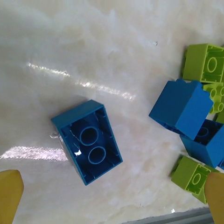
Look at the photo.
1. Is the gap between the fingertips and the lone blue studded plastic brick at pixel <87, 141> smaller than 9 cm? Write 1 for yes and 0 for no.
1
